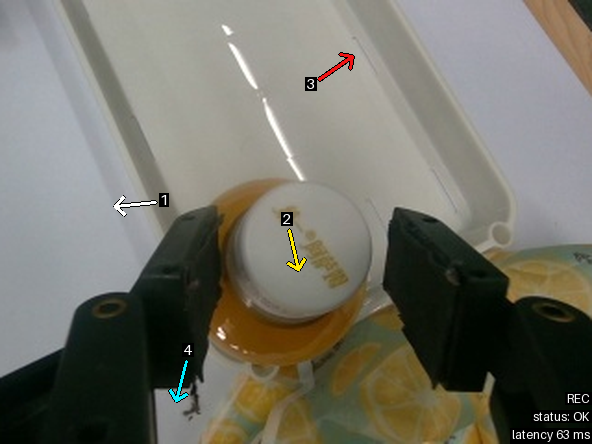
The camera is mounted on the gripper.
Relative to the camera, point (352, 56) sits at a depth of 30.1 centimeters.
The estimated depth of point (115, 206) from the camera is 24.3 centimeters.
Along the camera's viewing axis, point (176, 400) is 22.5 centimeters out.
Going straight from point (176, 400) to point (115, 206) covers 12.2 centimeters.
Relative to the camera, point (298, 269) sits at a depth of 9.2 centimeters.
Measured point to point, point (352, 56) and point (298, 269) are 25.1 centimeters apart.
